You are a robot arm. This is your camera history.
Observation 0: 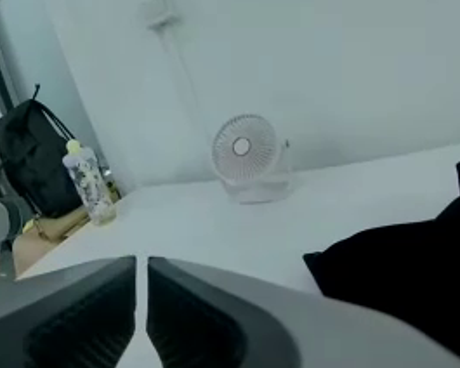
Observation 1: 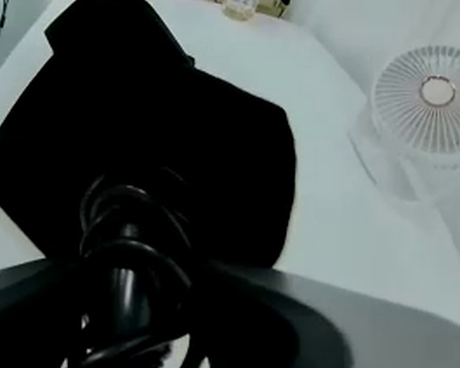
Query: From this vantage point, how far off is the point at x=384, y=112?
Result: 29.4 centimeters
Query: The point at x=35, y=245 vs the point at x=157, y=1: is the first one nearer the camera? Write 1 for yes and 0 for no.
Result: 1
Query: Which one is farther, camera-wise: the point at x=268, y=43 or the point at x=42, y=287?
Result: the point at x=268, y=43
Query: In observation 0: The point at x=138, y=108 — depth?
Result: 76.0 centimeters
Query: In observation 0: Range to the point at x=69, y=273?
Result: 8.7 centimeters
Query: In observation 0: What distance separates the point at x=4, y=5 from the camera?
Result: 94.8 centimeters
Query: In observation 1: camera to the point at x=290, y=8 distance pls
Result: 65.1 centimeters
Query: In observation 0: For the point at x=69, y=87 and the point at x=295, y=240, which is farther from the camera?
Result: the point at x=69, y=87
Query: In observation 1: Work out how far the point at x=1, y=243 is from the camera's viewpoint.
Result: 14.5 centimeters
